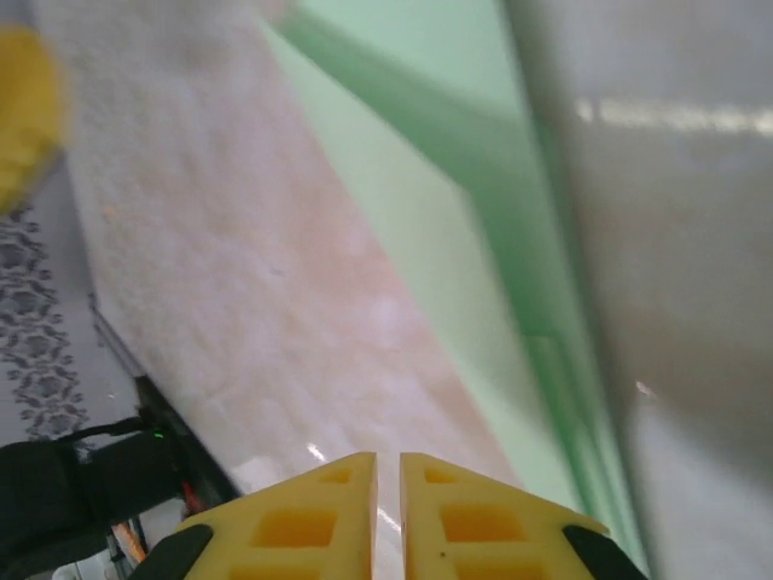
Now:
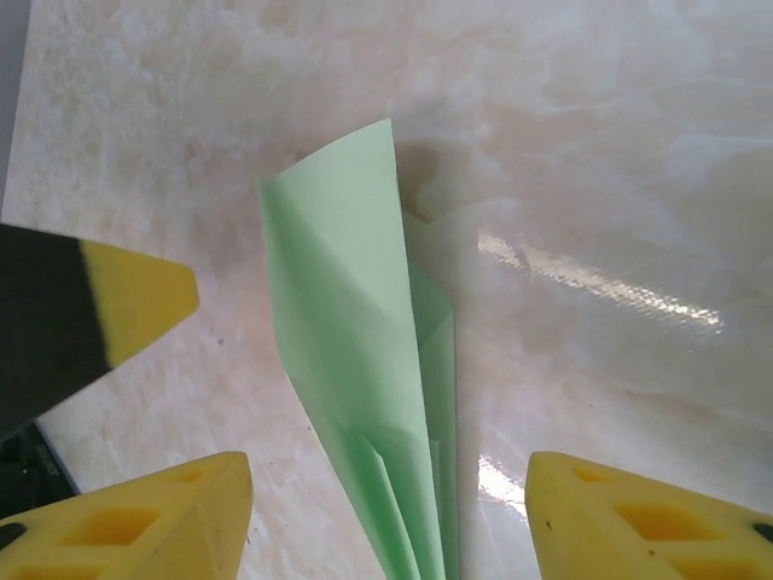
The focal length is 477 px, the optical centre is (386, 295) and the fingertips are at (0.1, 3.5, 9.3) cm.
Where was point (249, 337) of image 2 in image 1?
[305, 259]
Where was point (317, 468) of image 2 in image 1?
[414, 396]
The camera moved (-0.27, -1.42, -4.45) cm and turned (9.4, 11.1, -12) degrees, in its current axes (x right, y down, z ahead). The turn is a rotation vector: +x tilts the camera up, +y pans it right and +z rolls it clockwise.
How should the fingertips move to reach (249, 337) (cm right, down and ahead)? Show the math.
In image 1: (305, 259)
Lens distortion: small
Without the rotation = (305, 259) rotated by (-9.4, -11.1, 12) degrees = (208, 310)
Disparity in x = 208 - 249 = -41 px
Pixels from centre = 208 - 386 = -178 px
Depth = (focal length * move right - pixels from centre * move ahead) / disparity = (477 * (-0.27) - (-178) * (-4.45)) / (-41) = (-128.79 - 792.1) / (-41) = -920.89 / (-41) = 22.5 cm
Right of the camera = (x - centre x) * depth / focal length = (249 - 386) * 22.5 / 477 = -6.5 cm
Down from the camera = (y - centre y) * depth / focal length = (337 - 295) * 22.5 / 477 = 2.0 cm
Offset = (right, down, depth) - fingertips = (-6.5, 2.0, 22.5) - (0.1, 3.5, 9.3) = (-6.6, -1.5, 13.2) cm
Is that point where the fingertips would close? no
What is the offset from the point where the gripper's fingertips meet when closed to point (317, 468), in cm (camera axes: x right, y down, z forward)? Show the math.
In image 1: (414, 396)
Lens distortion: small
Without the rotation = (414, 396) rotated by (-9.4, -11.1, 12) degrees = (289, 477)
Disparity in x = 289 - 317 = -28 px
Pixels from centre = 289 - 386 = -97 px
Depth = (focal length * move right - pixels from centre * move ahead) / disparity = (477 * (-0.27) - (-97) * (-4.45)) / (-28) = (-128.79 - 431.65) / (-28) = -560.44 / (-28) = 20.0 cm
Right of the camera = (x - centre x) * depth / focal length = (317 - 386) * 20.0 / 477 = -2.9 cm
Down from the camera = (y - centre y) * depth / focal length = (468 - 295) * 20.0 / 477 = 7.3 cm
Offset = (right, down, depth) - fingertips = (-2.9, 7.3, 20.0) - (0.1, 3.5, 9.3) = (-3.0, 3.8, 10.7) cm
Is that point where the fingertips would close? no
